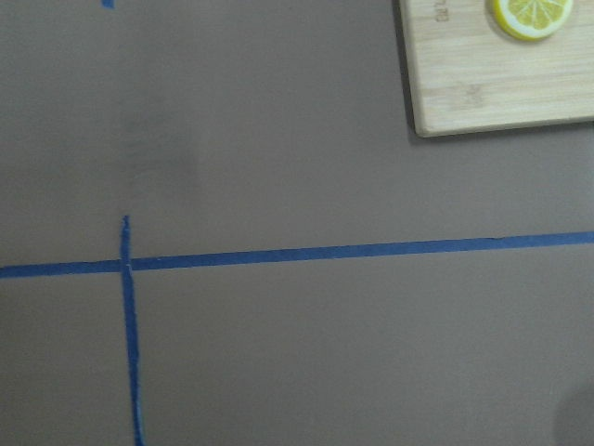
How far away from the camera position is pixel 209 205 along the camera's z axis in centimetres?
35.4

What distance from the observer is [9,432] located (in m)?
0.348

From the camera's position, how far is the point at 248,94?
35.5 centimetres

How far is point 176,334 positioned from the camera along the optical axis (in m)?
0.352

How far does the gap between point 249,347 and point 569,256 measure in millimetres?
279

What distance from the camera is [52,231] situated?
34.9 cm

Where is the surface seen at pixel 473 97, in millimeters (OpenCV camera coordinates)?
(144, -105, 353)

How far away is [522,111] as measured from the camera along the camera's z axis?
354mm

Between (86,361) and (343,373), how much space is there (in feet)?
0.688

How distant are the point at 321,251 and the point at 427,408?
158mm

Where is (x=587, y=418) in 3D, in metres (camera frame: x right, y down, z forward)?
(0.247, 0.164, 0.363)

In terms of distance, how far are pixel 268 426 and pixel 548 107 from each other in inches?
13.76

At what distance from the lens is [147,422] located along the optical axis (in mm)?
351

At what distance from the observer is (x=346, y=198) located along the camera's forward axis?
1.171 ft

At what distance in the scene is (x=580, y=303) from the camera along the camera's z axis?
0.363 meters

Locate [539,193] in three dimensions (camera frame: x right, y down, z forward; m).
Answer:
(0.203, -0.027, 0.361)

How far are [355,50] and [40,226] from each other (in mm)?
295

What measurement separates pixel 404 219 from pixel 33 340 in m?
0.318
